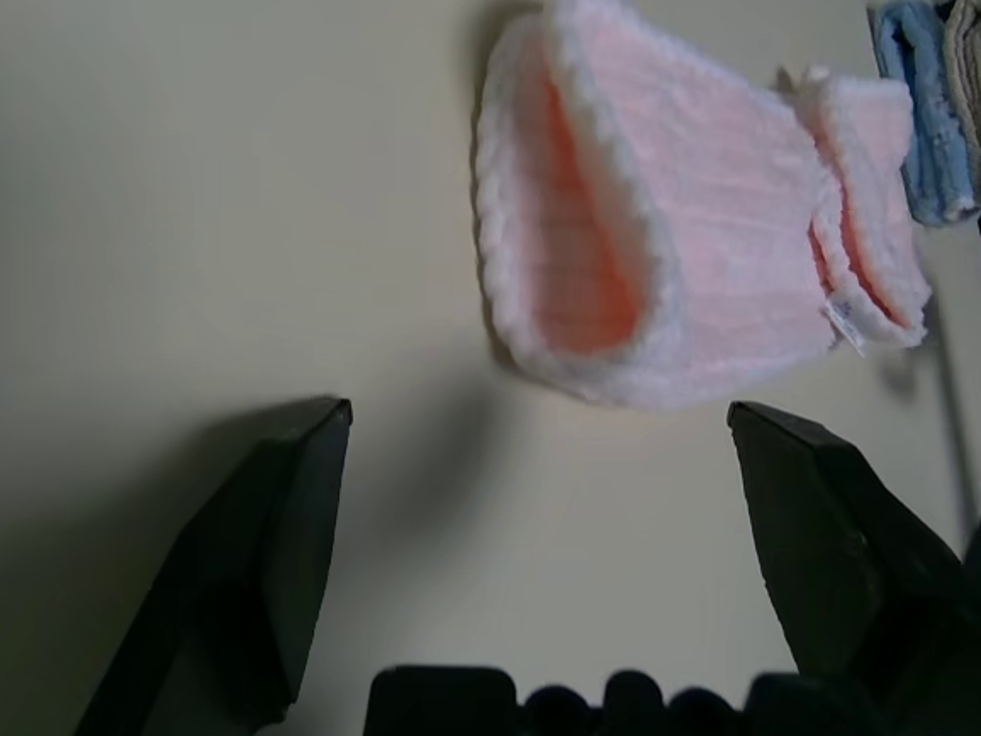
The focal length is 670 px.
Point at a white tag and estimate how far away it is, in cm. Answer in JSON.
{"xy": [837, 311], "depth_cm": 29.2}
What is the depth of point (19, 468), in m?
0.094
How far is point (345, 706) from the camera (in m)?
0.124
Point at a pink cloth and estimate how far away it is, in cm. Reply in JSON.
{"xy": [630, 278], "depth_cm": 15.1}
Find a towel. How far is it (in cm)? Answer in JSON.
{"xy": [908, 31], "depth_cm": 49.5}
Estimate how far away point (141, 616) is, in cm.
6.9
